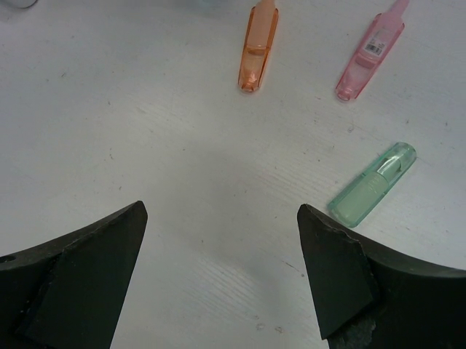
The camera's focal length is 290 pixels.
Query: Can you tell which is nearer the fingertips, the green-capped highlighter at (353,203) or the orange marker at (264,14)?
Result: green-capped highlighter
Query: how far left or right do the fingers have to go to be in line with the pink marker at (387,25)
In centimeters, please. Count right as positive.
Result: 14.0
Query: What distance along the pointing axis separates the jaws from the pink marker at (387,25)? In centimeters, please.
Result: 17.9
